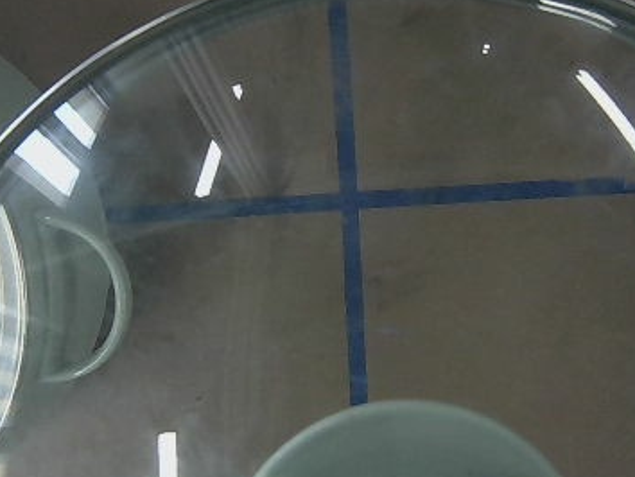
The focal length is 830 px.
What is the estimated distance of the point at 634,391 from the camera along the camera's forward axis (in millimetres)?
462

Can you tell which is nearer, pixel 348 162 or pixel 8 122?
pixel 8 122

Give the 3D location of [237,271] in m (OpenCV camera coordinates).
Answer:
(-0.042, 0.017, 0.438)

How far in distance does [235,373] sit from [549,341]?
176 millimetres

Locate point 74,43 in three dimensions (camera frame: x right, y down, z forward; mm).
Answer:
(-130, -104, 448)

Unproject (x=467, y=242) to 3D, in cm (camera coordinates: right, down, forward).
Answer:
(8.3, 0.2, 45.5)

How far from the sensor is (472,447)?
0.155 metres

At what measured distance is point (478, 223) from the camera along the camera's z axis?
45.3cm

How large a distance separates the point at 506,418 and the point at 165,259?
0.213 metres

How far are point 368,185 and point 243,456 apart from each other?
156 millimetres

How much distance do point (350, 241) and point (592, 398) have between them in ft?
0.540

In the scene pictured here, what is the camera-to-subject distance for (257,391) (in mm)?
434

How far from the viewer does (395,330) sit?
0.464m

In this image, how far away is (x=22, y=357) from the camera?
0.989ft

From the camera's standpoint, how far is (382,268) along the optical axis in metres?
0.460

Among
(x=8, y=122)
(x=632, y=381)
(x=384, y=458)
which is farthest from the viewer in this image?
(x=632, y=381)

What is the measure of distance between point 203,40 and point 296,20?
0.082 ft

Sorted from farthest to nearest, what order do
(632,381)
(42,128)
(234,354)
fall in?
(632,381) → (234,354) → (42,128)

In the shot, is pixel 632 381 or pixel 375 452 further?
pixel 632 381

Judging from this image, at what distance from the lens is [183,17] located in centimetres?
20.2

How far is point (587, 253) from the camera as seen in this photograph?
0.453 metres

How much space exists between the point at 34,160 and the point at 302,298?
0.831ft

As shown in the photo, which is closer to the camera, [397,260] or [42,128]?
[42,128]
